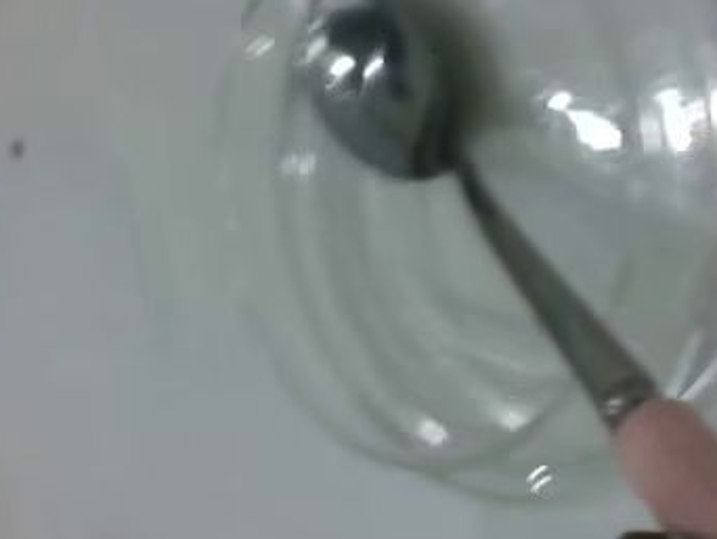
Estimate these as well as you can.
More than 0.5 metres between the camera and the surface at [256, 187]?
no
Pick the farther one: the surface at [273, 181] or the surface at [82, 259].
the surface at [82, 259]
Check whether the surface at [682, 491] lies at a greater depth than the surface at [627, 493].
no
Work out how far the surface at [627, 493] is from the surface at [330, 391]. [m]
0.063 metres
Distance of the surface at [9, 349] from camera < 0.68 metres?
yes
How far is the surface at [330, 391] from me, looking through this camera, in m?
0.221 metres
